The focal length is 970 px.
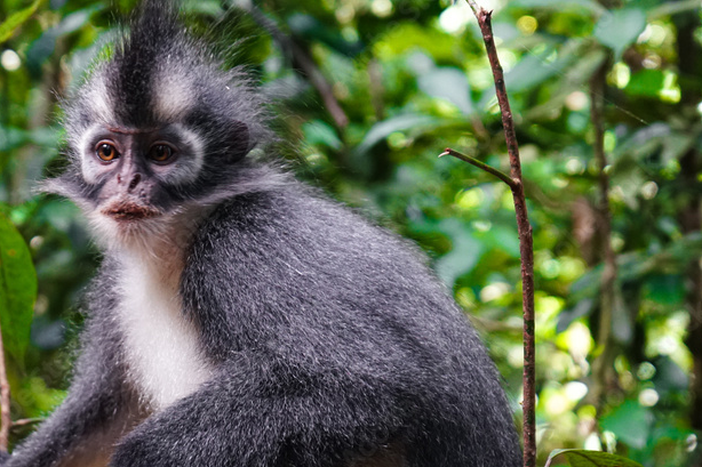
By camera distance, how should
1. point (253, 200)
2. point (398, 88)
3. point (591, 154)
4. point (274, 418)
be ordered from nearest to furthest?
point (274, 418) → point (253, 200) → point (591, 154) → point (398, 88)

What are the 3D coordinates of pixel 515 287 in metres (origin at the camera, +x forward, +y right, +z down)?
(6.84, 1.14, 0.37)

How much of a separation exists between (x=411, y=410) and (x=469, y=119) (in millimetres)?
2258

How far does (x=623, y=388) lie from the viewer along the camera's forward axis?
624 centimetres

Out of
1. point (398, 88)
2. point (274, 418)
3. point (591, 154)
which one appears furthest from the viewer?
point (398, 88)

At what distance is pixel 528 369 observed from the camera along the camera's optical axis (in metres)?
2.60

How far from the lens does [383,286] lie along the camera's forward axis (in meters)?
3.88

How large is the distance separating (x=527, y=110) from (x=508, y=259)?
1081 millimetres

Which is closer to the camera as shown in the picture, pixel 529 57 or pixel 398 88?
pixel 529 57

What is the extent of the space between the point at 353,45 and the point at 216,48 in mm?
1600

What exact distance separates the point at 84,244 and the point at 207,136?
1558 mm

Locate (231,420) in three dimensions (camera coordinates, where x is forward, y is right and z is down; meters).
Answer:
(3.50, -0.43, 0.67)

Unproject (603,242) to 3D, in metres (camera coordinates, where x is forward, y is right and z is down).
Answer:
(5.88, 1.51, 0.05)

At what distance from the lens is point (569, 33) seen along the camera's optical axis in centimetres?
631

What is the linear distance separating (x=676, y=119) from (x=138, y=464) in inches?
133

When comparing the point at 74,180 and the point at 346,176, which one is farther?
the point at 346,176

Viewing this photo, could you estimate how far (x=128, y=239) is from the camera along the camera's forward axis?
14.1 ft

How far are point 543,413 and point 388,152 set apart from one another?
2.41 m

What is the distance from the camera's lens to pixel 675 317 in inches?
313

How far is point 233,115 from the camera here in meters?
4.66

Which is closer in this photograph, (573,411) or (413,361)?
(413,361)

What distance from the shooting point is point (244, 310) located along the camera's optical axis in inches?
151

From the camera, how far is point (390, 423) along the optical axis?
3.59 meters
